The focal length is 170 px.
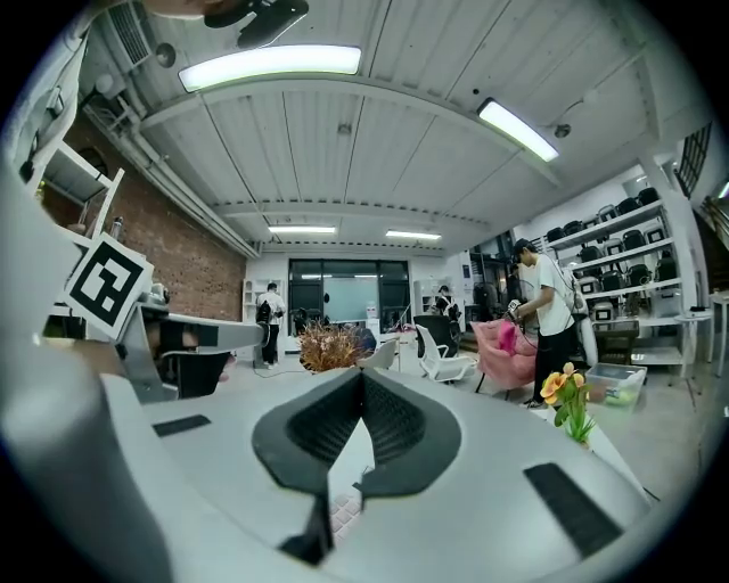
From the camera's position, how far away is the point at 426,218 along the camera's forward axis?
3.093 metres

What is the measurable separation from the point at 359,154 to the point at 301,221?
1953 millimetres

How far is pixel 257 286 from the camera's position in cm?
404.5

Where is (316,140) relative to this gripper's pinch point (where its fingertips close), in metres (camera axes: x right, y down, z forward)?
(-0.522, -1.687, 1.443)

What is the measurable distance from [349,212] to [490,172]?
2.317 meters

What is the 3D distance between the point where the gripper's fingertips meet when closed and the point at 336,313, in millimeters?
4490

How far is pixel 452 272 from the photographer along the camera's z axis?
15.696ft

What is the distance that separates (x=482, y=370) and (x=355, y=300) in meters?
3.434

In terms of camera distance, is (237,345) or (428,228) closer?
(237,345)

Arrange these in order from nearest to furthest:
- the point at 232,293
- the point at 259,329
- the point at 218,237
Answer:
the point at 259,329 → the point at 218,237 → the point at 232,293

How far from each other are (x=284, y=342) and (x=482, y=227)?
547.9 cm

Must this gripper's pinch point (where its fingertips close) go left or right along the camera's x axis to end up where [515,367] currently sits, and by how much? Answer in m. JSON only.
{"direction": "right", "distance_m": 1.435}

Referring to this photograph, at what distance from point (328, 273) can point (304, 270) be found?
0.649 m

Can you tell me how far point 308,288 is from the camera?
441.2 cm

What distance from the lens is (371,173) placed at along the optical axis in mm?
2132

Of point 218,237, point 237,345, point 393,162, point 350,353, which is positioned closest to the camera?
point 237,345

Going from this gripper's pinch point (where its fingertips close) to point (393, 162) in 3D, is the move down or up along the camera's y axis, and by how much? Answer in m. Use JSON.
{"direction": "up", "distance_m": 1.660}

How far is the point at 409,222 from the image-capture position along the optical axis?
3510 mm

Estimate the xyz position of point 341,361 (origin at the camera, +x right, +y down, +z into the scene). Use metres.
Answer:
(-0.066, 0.224, 0.482)

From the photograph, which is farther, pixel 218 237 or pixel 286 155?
pixel 218 237

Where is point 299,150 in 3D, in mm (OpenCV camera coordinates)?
(-765, -1612, 1662)

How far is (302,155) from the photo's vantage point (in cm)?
173.6

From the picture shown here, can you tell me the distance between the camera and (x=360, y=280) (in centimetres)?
467.8

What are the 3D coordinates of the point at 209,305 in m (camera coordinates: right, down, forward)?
(-3.058, 0.390, 2.718)

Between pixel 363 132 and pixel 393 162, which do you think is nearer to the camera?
pixel 363 132

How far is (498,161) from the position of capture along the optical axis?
1627 millimetres

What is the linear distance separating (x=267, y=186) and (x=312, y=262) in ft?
8.090
